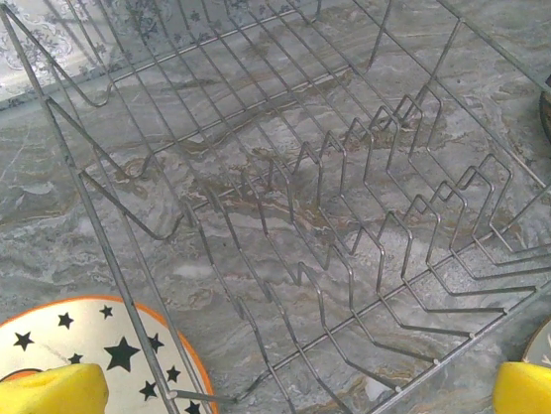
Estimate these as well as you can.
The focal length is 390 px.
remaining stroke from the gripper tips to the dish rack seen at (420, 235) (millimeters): 256
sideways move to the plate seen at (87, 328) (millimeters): 164 left
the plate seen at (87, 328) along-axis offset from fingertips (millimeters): 170
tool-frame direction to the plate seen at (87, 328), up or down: down
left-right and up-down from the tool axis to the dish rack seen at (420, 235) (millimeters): 112 right and 80 down
